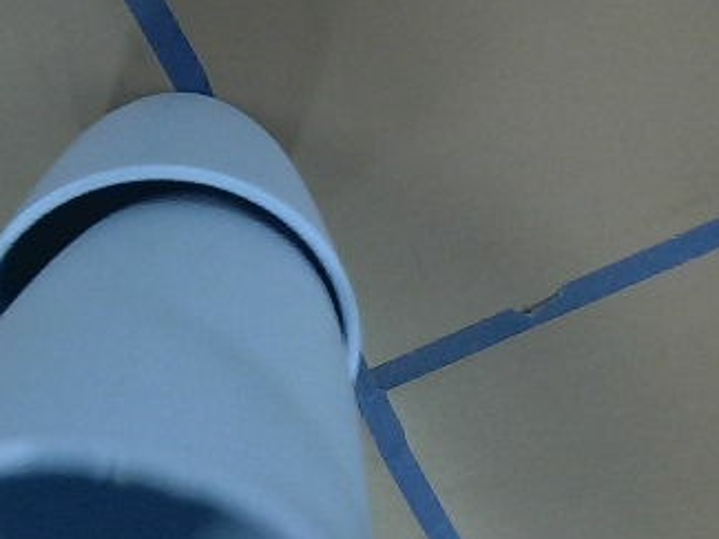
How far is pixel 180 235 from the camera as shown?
0.189 meters

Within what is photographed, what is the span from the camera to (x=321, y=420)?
0.516ft

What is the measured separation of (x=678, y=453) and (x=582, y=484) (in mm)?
33

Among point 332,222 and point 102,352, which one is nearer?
point 102,352

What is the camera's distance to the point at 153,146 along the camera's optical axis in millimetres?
213

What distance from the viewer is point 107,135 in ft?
0.786

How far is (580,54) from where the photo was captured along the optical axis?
29.0cm

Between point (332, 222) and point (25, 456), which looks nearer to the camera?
point (25, 456)

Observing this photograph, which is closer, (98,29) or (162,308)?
(162,308)

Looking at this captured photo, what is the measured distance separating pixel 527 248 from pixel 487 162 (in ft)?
0.103

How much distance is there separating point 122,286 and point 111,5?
0.138 metres

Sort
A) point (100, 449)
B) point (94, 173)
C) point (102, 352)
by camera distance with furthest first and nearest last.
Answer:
1. point (94, 173)
2. point (102, 352)
3. point (100, 449)

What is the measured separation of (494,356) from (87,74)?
0.504 ft

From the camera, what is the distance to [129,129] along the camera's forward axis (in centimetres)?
24.0

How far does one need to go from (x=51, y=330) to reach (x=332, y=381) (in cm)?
5.0

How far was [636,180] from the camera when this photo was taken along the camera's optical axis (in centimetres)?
30.8

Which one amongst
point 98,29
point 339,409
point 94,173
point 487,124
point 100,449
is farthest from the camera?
point 487,124

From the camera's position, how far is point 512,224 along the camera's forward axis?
1.022 feet

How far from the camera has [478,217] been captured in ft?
1.017

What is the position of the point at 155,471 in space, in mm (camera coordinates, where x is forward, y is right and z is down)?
(120, -24, 24)

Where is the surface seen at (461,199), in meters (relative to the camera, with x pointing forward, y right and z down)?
(0.307, 0.030, -0.021)

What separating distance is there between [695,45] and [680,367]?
105mm

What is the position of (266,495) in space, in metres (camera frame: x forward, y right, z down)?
(0.128, -0.012, 0.028)
